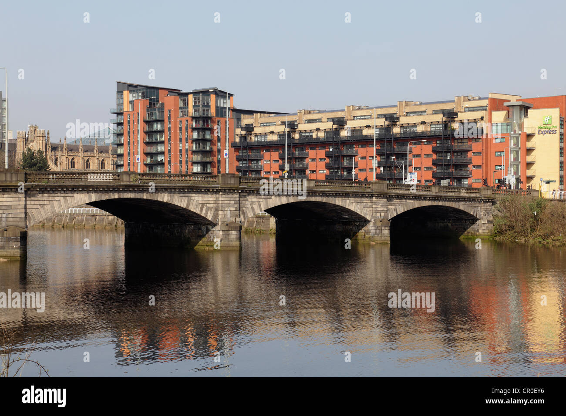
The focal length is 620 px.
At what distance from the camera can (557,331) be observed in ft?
91.0

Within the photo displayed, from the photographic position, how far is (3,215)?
1908 inches

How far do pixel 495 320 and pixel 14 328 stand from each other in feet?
73.6

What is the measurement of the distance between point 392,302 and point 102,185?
96.1 ft

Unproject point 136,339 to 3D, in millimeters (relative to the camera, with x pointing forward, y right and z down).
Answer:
(25750, -6122, 5469)

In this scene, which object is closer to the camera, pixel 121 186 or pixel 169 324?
pixel 169 324

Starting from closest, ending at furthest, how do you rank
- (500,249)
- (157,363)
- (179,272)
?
(157,363) < (179,272) < (500,249)

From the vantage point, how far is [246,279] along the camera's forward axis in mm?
43344

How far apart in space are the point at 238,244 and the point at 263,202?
506 cm

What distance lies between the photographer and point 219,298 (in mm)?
35688

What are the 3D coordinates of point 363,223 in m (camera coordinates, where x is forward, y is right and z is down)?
(73.06, 9.55, 1.83)

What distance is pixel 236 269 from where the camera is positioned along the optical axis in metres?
48.7

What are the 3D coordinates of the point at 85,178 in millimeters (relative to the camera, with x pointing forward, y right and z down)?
(52656, -16786, -2541)

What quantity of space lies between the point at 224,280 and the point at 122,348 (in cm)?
1835

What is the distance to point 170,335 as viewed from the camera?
26.3 m

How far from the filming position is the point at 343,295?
122 feet

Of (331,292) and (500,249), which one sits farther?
(500,249)

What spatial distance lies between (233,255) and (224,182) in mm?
7546

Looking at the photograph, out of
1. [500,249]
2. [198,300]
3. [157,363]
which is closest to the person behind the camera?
[157,363]

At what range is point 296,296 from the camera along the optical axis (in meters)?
36.8

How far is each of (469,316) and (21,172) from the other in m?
36.5

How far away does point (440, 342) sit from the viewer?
83.0 feet

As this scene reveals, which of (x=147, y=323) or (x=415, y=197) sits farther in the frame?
(x=415, y=197)
